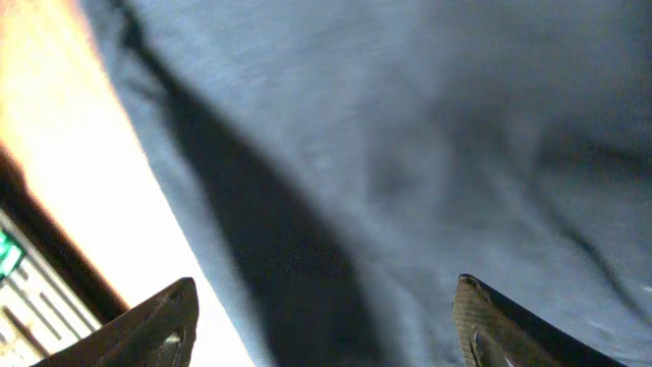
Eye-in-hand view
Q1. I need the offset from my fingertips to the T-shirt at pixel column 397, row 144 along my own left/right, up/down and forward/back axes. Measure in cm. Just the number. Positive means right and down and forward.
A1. +3.7, -2.0, +8.5

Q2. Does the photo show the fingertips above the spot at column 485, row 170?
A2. no

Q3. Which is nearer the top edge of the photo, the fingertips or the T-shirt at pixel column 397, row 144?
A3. the T-shirt at pixel column 397, row 144

